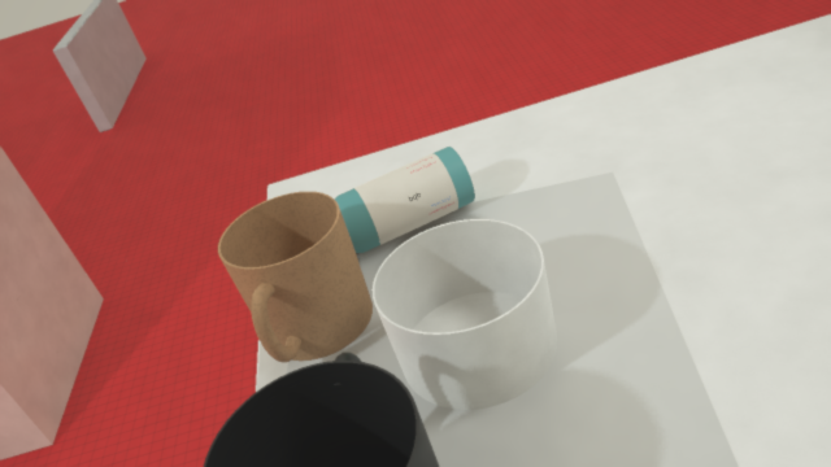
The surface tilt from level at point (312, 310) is 88°.
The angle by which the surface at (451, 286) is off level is 89°.
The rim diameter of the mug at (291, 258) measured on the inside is 0.080 m.
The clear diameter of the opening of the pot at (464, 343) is 0.100 m.
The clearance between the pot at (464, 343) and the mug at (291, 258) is 0.032 m.
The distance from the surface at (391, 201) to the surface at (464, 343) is 0.187 m.
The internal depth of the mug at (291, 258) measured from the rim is 0.083 m.
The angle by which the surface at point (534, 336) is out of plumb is 1°.
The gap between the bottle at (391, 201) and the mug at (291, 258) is 0.009 m.
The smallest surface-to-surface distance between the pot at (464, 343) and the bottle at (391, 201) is 0.082 m.
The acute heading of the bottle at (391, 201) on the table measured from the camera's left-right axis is 23°.
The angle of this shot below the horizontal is 34°.
